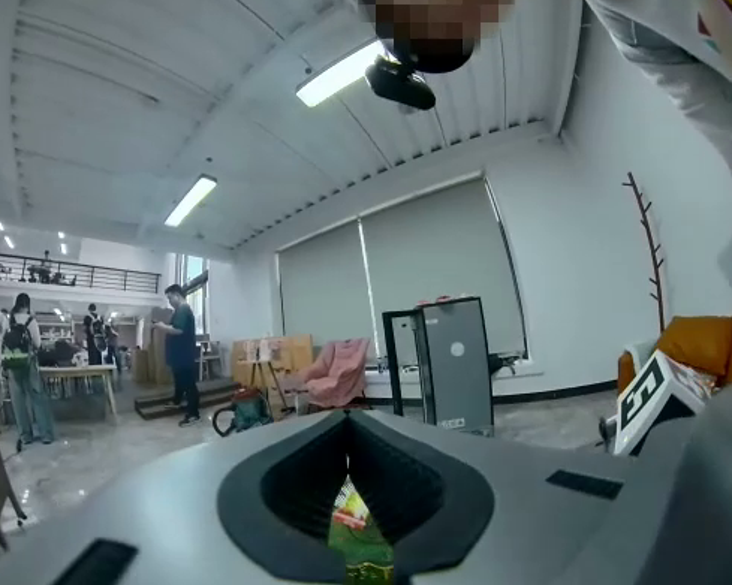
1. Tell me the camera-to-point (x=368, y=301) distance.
10.3 ft
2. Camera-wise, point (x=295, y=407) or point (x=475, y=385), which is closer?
point (x=475, y=385)
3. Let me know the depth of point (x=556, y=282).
6.7 ft
